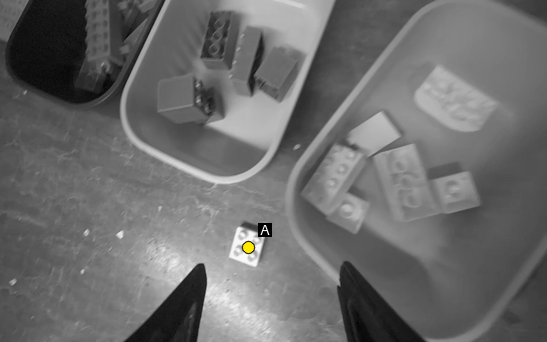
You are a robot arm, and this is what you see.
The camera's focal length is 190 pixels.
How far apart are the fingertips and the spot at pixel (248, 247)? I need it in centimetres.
~11.9cm.
